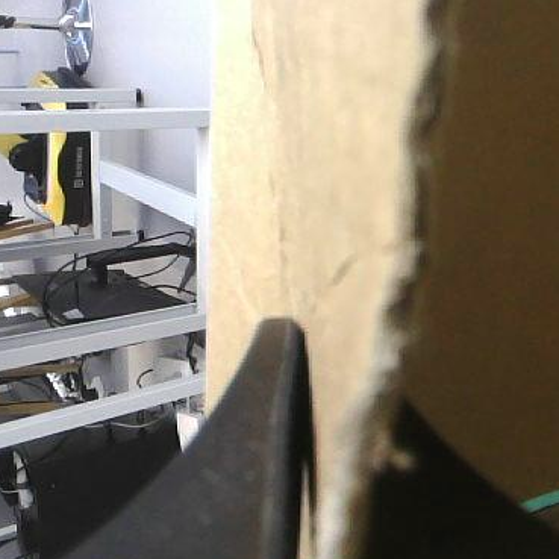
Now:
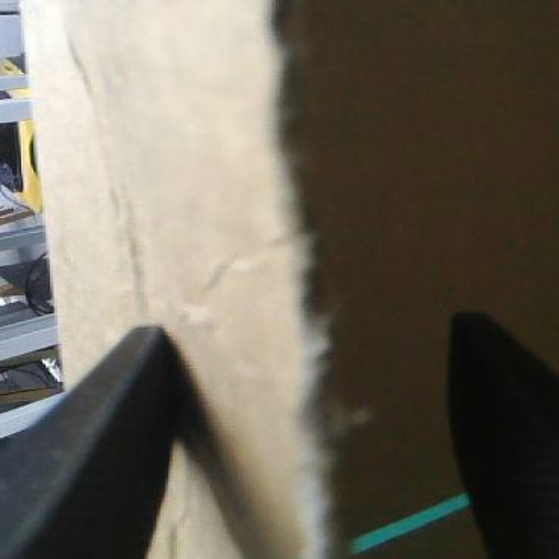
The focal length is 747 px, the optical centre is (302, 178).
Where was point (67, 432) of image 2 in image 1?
on the gripper
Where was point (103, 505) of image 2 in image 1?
on the gripper
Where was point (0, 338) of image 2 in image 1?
[12, 346]
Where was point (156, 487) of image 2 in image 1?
on the gripper
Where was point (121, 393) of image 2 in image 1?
on the gripper
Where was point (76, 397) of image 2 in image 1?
on the gripper
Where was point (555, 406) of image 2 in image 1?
on the gripper
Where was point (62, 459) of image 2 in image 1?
on the gripper
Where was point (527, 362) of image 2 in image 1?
on the gripper
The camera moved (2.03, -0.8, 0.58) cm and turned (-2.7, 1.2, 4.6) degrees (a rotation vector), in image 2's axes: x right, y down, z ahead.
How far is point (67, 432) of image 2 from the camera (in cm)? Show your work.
Match in image 1: it moves with the camera, so can't triangulate
Depth by eye ≈ 8.4 cm
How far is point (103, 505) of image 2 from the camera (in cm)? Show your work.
Match in image 1: it moves with the camera, so can't triangulate
Depth by eye ≈ 8.4 cm
